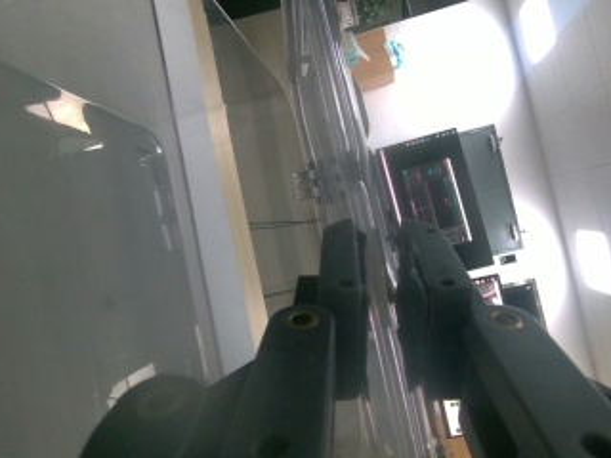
**The spot at pixel (430, 73) — depth?**
In this image, the depth of the spot at pixel (430, 73) is roughly 3942 mm.

**Tell me the distance between the spot at pixel (430, 73) and the spot at pixel (516, 210).**
The direct distance between the spot at pixel (430, 73) and the spot at pixel (516, 210) works out to 1574 mm.

**I'm wondering how far the spot at pixel (224, 254) is from the spot at pixel (33, 415).**
The spot at pixel (224, 254) lies at a distance from the spot at pixel (33, 415) of about 168 mm.

**Quick check: how far is the spot at pixel (20, 161) from the spot at pixel (73, 296)?**
Taking depth into account, the spot at pixel (20, 161) and the spot at pixel (73, 296) are 64 mm apart.

**Tell me the distance between the camera and the spot at pixel (516, 210).**
The z-distance from the camera to the spot at pixel (516, 210) is 3807 mm.

**How much farther away does the spot at pixel (550, 130) sit than the spot at pixel (224, 254)?**
Relative to the camera, the spot at pixel (550, 130) is deeper than the spot at pixel (224, 254) by 3226 mm.

